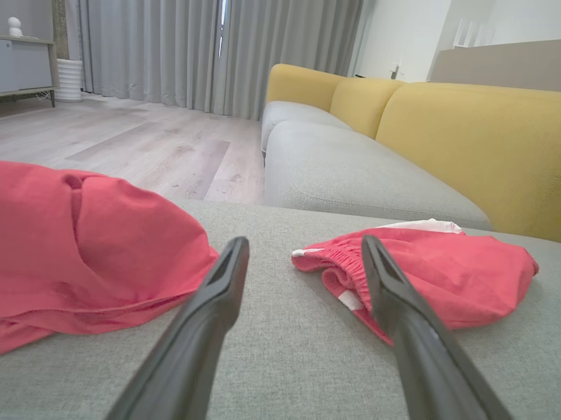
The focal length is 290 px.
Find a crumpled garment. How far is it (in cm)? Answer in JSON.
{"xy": [47, 244], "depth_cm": 15.8}
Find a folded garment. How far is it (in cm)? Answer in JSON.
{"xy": [443, 274], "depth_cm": 25.9}
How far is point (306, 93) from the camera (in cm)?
264.6
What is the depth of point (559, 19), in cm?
122.9
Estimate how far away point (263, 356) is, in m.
0.19
